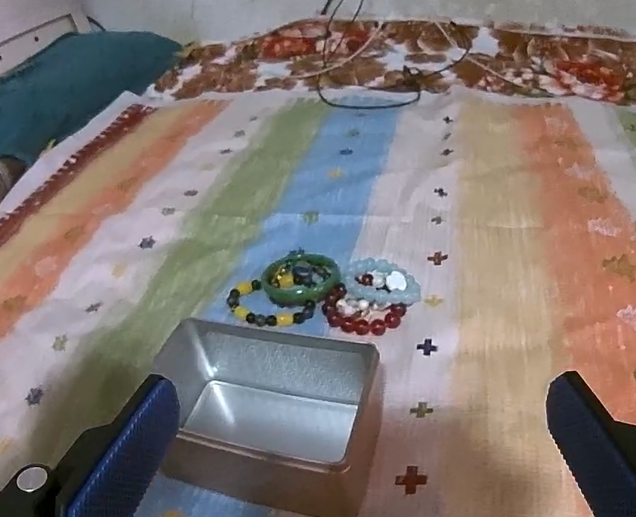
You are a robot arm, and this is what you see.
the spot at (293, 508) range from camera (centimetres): 25.2
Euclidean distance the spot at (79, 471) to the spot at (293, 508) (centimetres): 21.2
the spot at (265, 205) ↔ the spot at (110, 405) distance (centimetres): 30.5
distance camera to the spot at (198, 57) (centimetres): 107.8
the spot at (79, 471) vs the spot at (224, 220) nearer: spot at (79, 471)
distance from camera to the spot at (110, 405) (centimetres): 33.3
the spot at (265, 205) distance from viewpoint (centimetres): 55.7
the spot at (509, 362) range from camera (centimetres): 32.7
